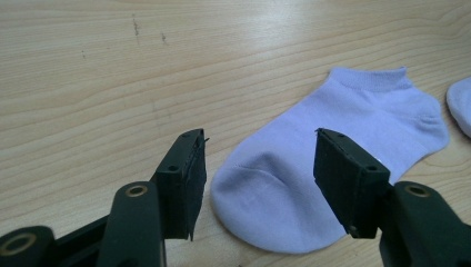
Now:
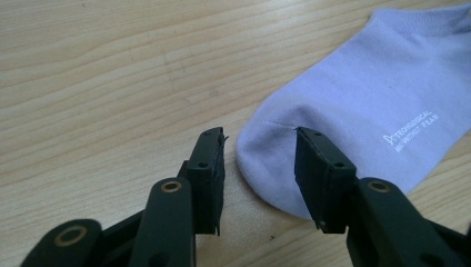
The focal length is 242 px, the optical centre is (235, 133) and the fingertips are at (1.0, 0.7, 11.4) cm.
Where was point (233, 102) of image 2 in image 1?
[211, 146]
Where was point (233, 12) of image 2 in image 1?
[215, 66]
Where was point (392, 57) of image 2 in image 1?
[345, 109]
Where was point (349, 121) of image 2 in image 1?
[305, 166]
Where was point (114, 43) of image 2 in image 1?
[110, 91]
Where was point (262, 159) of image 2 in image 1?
[233, 197]
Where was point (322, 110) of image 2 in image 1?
[283, 156]
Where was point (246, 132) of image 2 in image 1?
[219, 175]
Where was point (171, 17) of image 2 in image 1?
[161, 69]
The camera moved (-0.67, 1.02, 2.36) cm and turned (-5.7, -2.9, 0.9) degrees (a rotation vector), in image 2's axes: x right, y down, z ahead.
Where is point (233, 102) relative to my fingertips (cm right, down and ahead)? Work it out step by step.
Match in image 1: (211, 146)
Lens distortion: small
With the camera's turn undone = (211, 146) rotated by (5.7, 2.9, -0.9) degrees = (223, 122)
Shift in y = 122 - 102 = 20 px
Pixels from centre = 122 - 133 = -11 px
Depth = (focal length * move down - pixels from centre * move ahead) / shift = (242 * 1.02 - (-11) * 2.36) / 20 = (246.84 - (-25.96)) / 20 = 272.8 / 20 = 13.6 cm
Right of the camera = (x - centre x) * depth / focal length = (233 - 235) * 13.6 / 242 = -0.1 cm
Down from the camera = (y - centre y) * depth / focal length = (102 - 133) * 13.6 / 242 = -1.7 cm
Offset = (right, down, depth) - fingertips = (-0.1, -1.7, 13.6) - (1.0, 0.7, 11.4) = (-1.1, -2.4, 2.2) cm
Is that point where the fingertips would close? no
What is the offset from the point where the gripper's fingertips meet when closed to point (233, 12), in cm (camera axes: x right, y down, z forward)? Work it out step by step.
Match in image 1: (215, 66)
Lens distortion: small
With the camera's turn undone = (215, 66) rotated by (5.7, 2.9, -0.9) degrees = (226, 40)
Shift in y = 40 - 12 = 28 px
Pixels from centre = 40 - 133 = -93 px
Depth = (focal length * move down - pixels from centre * move ahead) / shift = (242 * 1.02 - (-93) * 2.36) / 28 = (246.84 - (-219.48)) / 28 = 466.32 / 28 = 16.7 cm
Right of the camera = (x - centre x) * depth / focal length = (233 - 235) * 16.7 / 242 = -0.1 cm
Down from the camera = (y - centre y) * depth / focal length = (12 - 133) * 16.7 / 242 = -8.3 cm
Offset = (right, down, depth) - fingertips = (-0.1, -8.3, 16.7) - (1.0, 0.7, 11.4) = (-1.1, -9.0, 5.3) cm
Is that point where the fingertips would close? no
